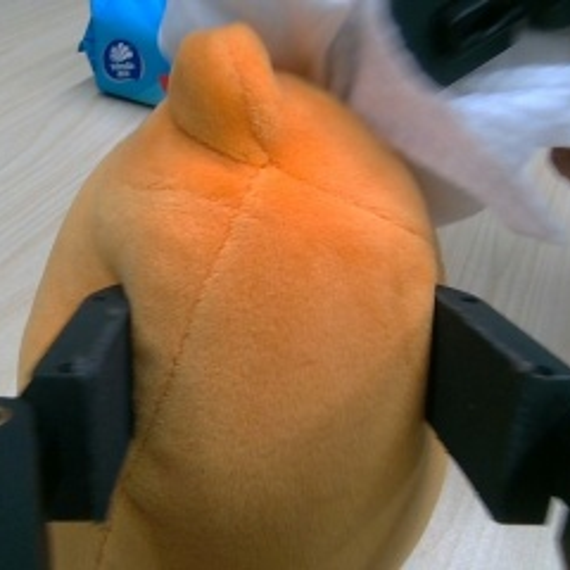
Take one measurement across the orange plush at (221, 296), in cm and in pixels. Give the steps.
True size ≈ 7.8 cm
Opposite edges: (36, 296), (431, 296)
Size in the image = 431 − 36 = 395 px
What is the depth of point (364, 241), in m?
0.085
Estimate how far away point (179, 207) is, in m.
0.086
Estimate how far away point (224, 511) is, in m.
0.083
